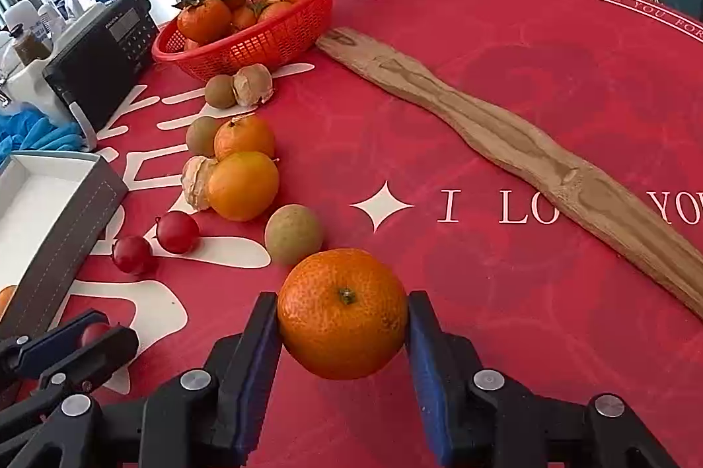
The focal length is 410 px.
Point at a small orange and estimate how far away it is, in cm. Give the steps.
Position in the image: (245, 132)
Opposite edges: (214, 139), (273, 135)
Apparent span = √((273 − 214)² + (139 − 135)²) = 59 px
True span ≈ 3.3 cm
Depth = focal length × true span ÷ apparent span = 410 × 3.3 ÷ 59 = 22.9 cm
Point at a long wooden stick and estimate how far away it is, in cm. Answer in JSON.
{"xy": [377, 61], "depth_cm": 25.5}
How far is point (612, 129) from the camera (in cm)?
17.5
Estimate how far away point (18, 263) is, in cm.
25.4
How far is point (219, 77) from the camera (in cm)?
27.8
